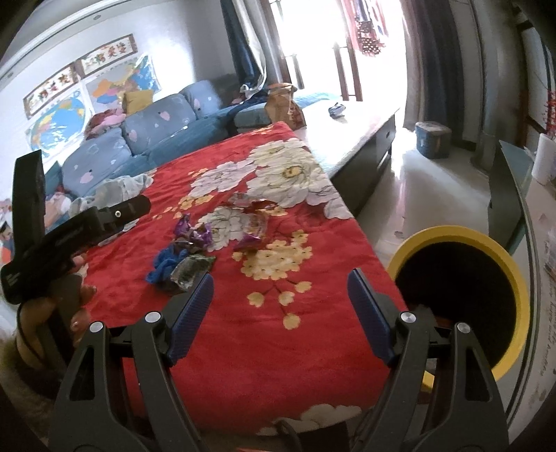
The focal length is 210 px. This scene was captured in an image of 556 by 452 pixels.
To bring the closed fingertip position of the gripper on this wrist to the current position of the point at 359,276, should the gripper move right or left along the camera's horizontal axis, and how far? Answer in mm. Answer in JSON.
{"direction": "right", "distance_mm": 41}

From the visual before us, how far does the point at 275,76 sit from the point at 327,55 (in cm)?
74.9

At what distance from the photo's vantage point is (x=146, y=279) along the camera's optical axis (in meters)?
0.254

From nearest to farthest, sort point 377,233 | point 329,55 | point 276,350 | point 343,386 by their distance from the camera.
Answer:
point 343,386 < point 276,350 < point 377,233 < point 329,55

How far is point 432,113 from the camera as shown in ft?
4.315

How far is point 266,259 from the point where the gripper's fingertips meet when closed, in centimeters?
12.7

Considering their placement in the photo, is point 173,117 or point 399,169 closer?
point 399,169

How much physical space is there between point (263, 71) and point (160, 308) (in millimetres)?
2774

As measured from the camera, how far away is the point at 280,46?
2091 mm

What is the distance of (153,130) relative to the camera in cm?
208.9

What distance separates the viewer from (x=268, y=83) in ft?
7.768

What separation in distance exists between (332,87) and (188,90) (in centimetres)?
190.5

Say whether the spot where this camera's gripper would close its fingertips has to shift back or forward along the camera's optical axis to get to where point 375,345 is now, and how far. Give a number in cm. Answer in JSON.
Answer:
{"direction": "back", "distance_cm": 5.8}

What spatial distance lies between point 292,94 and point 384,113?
618 mm

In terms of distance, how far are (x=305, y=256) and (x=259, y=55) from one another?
281.2 centimetres

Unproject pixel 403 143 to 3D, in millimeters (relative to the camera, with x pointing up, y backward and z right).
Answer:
(713, -1611, 1143)

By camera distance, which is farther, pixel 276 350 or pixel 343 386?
pixel 276 350

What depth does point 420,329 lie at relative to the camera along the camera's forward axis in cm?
6.1

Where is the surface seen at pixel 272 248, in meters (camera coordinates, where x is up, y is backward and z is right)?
(-0.033, -0.268, -0.007)

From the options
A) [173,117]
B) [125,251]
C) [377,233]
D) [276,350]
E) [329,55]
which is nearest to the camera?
[276,350]

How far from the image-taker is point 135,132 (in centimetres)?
194.9

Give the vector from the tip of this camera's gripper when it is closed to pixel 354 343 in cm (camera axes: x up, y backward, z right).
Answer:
(-6.6, -2.2, 6.4)

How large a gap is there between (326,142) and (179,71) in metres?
2.853

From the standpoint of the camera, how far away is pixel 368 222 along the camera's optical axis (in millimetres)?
1053

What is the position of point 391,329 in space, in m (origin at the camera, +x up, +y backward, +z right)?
(-0.041, -0.065, 0.043)

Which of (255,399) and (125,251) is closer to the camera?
(255,399)

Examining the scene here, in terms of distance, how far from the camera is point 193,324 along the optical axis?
3.23 inches
